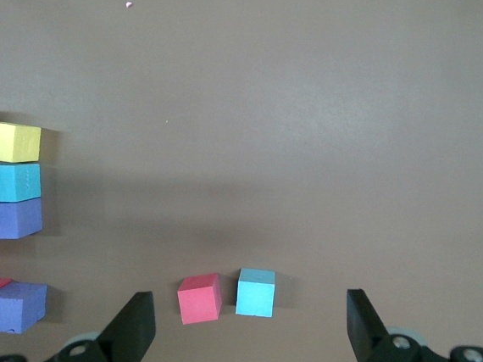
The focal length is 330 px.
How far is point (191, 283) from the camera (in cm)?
56.7
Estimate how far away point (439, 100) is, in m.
0.571
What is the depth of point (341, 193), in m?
0.585
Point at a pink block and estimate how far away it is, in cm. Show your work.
Location: (198, 294)
Opposite edges: (196, 275), (203, 321)
Apparent span = sqrt((203 - 196)^2 + (321 - 275)^2) = 47 px
True span ≈ 7.7 cm
Distance = focal length * true span / apparent span = 330 * 7.7 / 47 = 54.1 cm
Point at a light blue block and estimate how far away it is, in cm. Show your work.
Location: (257, 283)
Opposite edges: (253, 316), (258, 269)
Apparent span = sqrt((258 - 253)^2 + (316 - 269)^2) = 47 px
True span ≈ 7.7 cm
Distance = focal length * true span / apparent span = 330 * 7.7 / 47 = 54.1 cm
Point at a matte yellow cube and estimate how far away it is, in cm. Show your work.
Location: (19, 140)
Opposite edges: (17, 162), (20, 125)
Apparent span = sqrt((20 - 17)^2 + (162 - 125)^2) = 37 px
True span ≈ 6.0 cm
Distance = focal length * true span / apparent span = 330 * 6.0 / 37 = 53.5 cm
